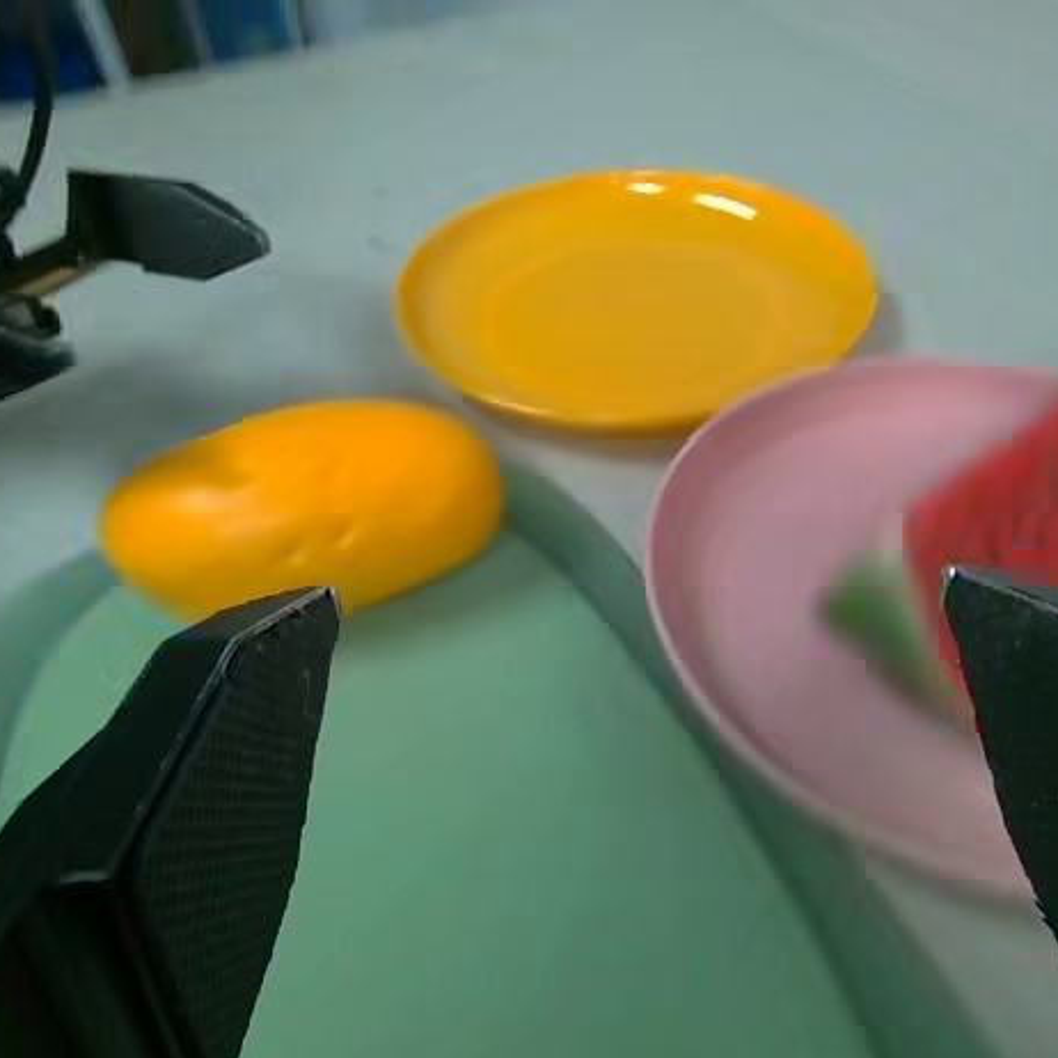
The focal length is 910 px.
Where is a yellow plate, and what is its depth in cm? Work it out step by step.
Position in the image: (605, 298)
Edge pixels: (399, 301), (875, 301)
Apparent size = 875 − 399 = 476 px
Physical size ≈ 19.5 cm
Distance from the camera = focal length × physical size ÷ apparent size = 910 × 19.5 ÷ 476 = 37.3 cm
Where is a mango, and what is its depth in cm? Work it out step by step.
Position in the image: (360, 498)
Edge pixels: (98, 523), (500, 494)
Apparent size = √((500 − 98)² + (523 − 494)²) = 403 px
Physical size ≈ 10.9 cm
Distance from the camera = focal length × physical size ÷ apparent size = 910 × 10.9 ÷ 403 = 24.6 cm
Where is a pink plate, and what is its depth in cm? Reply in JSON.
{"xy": [779, 491], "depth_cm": 29.3}
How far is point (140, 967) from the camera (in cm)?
6.0
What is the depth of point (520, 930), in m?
0.21
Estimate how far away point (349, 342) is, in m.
0.38
